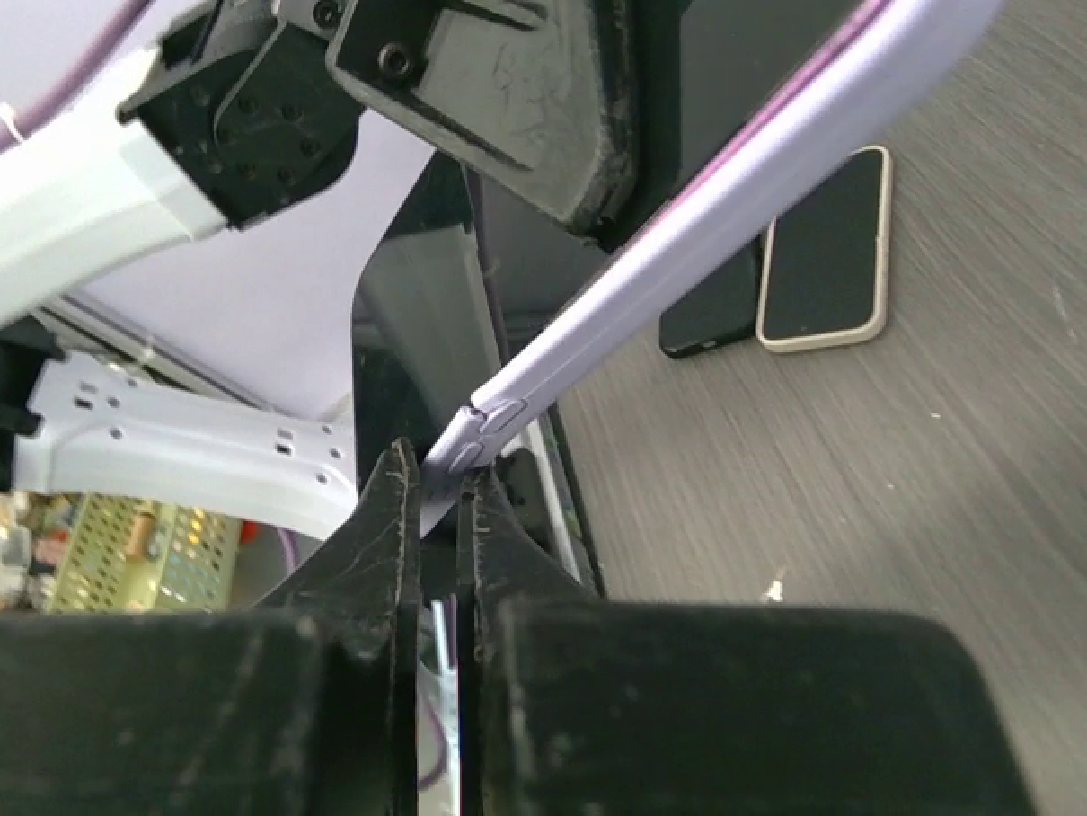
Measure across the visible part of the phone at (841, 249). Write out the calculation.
Actual span ~ 7.7 cm
Opposite edges: (766, 246), (887, 251)
Span in the image = sqrt((887 - 766)**2 + (251 - 246)**2) = 121 px
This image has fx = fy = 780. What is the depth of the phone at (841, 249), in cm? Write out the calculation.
Depth = focal length * actual span / span in the image = 780 * 7.7 / 121 = 49.6 cm
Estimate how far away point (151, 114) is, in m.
0.256
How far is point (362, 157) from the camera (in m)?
0.656
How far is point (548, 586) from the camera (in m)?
0.084
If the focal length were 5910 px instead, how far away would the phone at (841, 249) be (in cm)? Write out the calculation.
Depth = focal length * actual span / span in the image = 5910 * 7.7 / 121 = 376.1 cm
